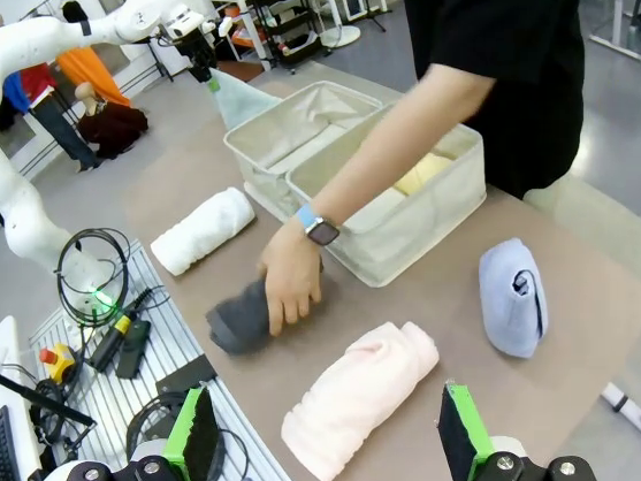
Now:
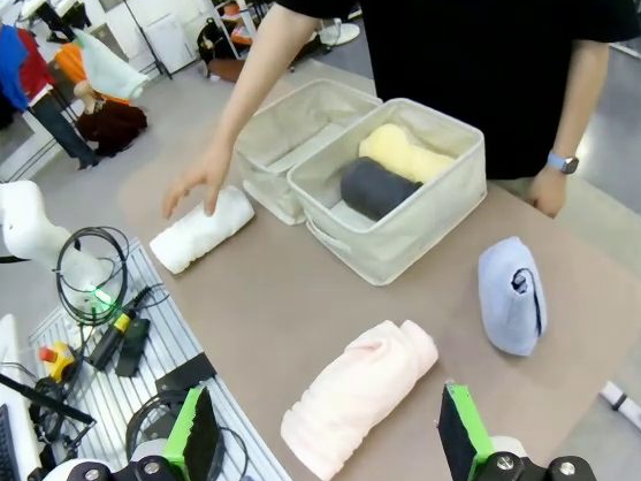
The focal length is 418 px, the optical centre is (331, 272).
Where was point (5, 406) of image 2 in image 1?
[5, 408]
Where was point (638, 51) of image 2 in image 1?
[638, 52]
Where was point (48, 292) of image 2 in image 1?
[49, 294]
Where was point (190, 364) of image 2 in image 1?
[191, 365]
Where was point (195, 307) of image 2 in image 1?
[195, 309]
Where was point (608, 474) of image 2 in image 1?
[609, 476]
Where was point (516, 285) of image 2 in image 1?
[517, 287]
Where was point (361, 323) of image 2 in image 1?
[362, 325]
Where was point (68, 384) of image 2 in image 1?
[68, 386]
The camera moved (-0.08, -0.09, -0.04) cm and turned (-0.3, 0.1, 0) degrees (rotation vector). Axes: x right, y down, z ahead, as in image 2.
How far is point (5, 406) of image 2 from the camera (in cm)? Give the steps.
Match in image 1: (5, 408)
Lens distortion: too large to triangulate
Depth ≈ 81.7 cm
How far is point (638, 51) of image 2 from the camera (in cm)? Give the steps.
Match in image 1: (638, 52)
Lens distortion: too large to triangulate
Depth ≈ 227.7 cm
